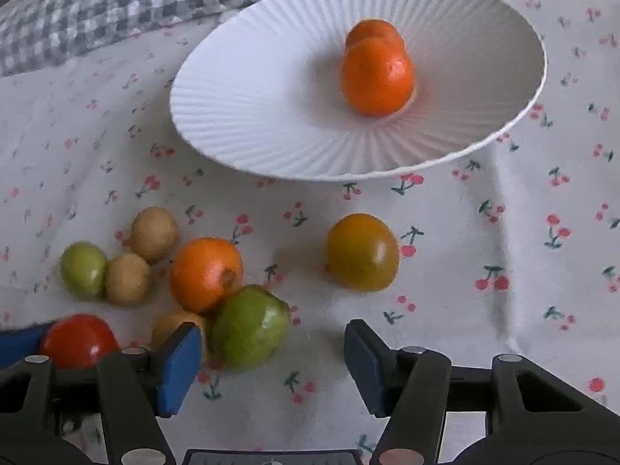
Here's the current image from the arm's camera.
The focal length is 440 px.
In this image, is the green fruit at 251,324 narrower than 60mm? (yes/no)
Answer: Yes
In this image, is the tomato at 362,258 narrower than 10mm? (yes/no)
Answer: No
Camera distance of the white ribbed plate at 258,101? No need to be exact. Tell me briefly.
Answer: 254mm from the camera.
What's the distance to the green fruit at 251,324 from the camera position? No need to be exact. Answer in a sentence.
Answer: It's roughly 157mm from the lens.
